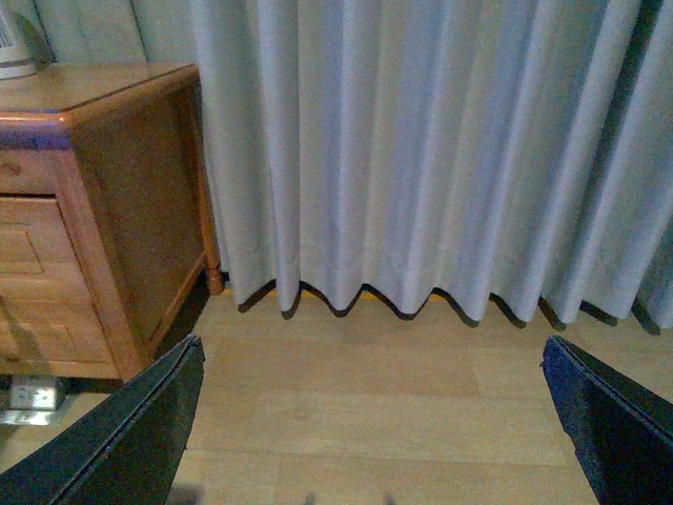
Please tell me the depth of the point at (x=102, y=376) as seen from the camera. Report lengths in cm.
Around 64.9 cm.

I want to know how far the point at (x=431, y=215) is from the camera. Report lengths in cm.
Somewhere near 80.3 cm.

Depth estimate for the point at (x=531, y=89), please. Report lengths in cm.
Roughly 65.8 cm.

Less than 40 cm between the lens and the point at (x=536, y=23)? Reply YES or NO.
NO

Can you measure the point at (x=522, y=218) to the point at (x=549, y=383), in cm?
~82.2 cm

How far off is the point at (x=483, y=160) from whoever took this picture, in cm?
The camera is 79.7 cm from the point at (x=483, y=160).

